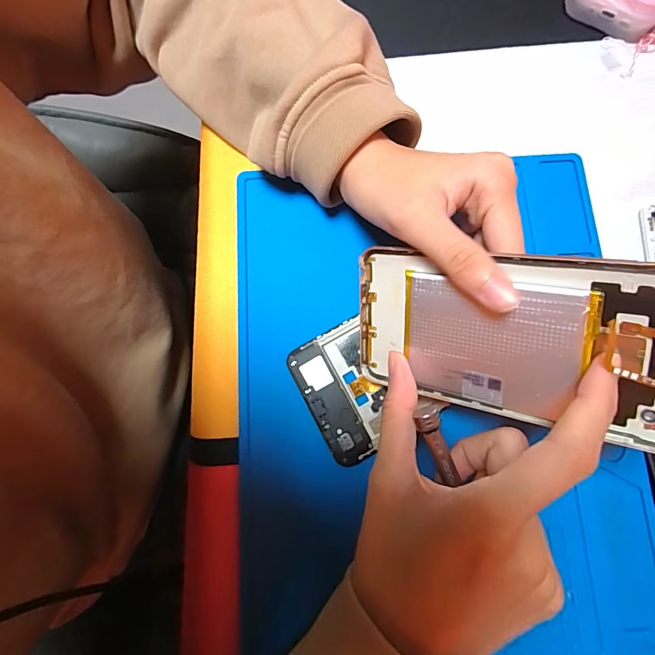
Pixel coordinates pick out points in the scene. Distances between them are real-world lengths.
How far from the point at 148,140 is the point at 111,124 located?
0.040 m

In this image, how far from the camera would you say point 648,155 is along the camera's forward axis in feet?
0.803

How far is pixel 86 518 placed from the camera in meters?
0.363

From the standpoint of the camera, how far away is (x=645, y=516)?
0.221 m

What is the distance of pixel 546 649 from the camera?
222mm

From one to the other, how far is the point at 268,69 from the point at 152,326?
0.805 feet

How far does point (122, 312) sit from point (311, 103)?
0.238 m

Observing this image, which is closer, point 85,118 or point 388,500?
point 388,500

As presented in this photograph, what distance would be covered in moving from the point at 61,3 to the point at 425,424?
31.1cm

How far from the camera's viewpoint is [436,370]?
7.61 inches

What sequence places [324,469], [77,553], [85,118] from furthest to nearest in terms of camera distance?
[85,118] → [77,553] → [324,469]

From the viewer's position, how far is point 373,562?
0.174m

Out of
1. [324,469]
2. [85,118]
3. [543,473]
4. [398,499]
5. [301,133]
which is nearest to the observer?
[543,473]

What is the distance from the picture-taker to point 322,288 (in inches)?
9.51

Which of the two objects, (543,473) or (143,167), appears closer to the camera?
(543,473)

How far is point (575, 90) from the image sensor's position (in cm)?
24.4

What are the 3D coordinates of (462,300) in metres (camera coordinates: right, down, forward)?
(0.063, -0.014, 0.177)

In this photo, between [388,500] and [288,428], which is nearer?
[388,500]

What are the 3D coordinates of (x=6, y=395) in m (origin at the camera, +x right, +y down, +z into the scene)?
(-0.196, 0.038, 0.259)

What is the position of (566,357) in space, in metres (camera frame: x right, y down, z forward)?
(0.099, 0.011, 0.158)

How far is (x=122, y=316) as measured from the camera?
33.6 centimetres

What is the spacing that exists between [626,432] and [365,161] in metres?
0.166

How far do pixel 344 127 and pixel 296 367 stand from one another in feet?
0.442
